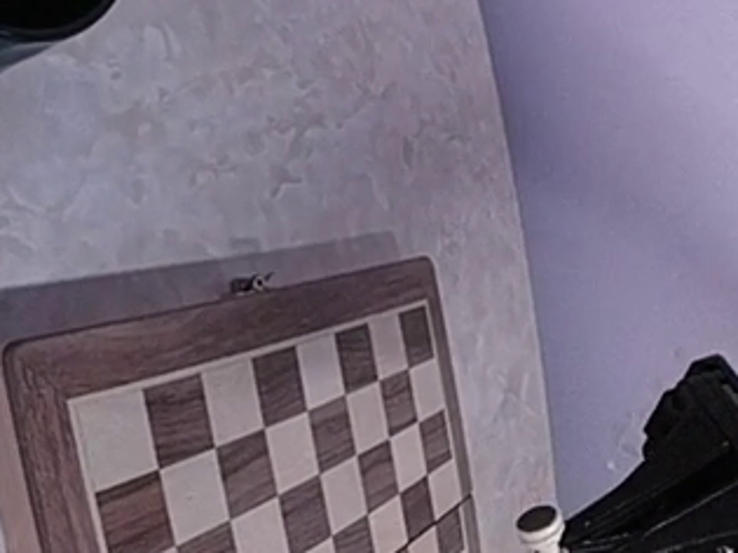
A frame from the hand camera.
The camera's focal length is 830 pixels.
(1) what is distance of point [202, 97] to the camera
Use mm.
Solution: 371 mm
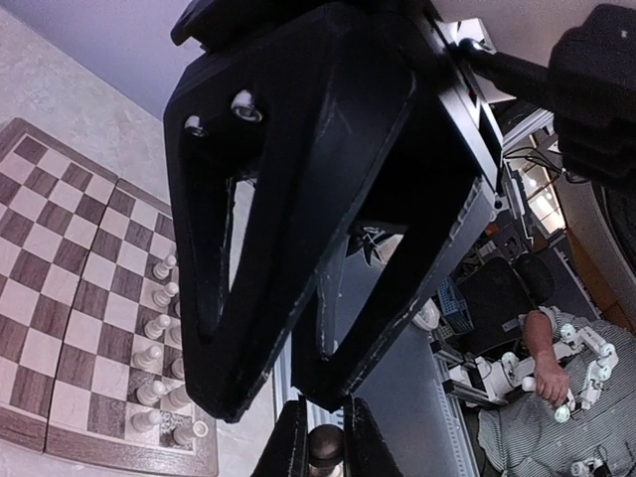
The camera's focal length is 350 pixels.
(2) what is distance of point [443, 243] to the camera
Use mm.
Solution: 84 mm
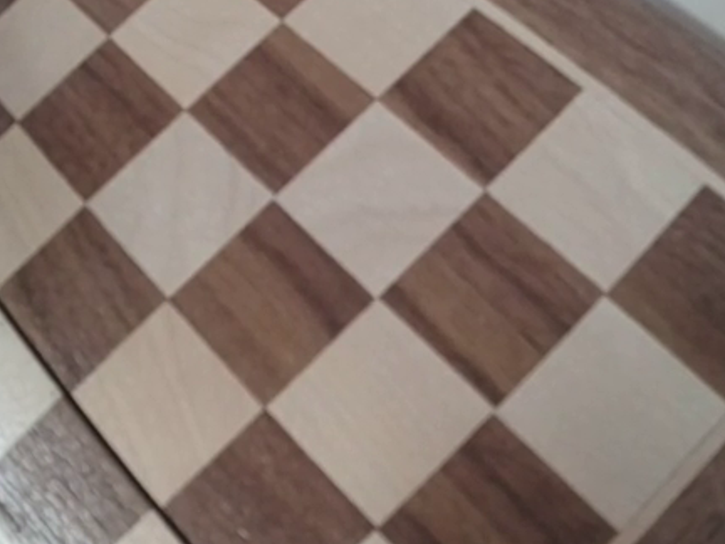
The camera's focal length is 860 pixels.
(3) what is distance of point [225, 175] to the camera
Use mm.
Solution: 176 mm
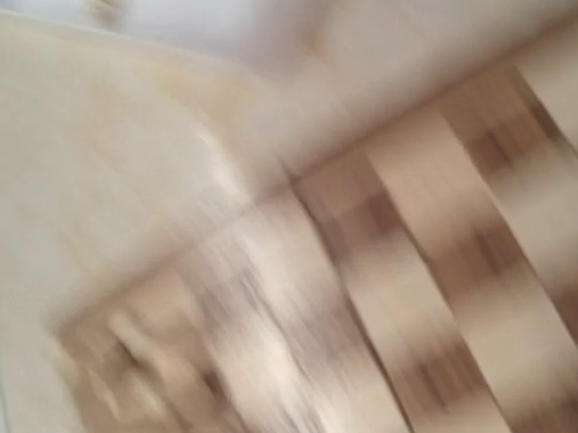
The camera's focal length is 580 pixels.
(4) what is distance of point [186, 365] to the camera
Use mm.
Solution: 224 mm
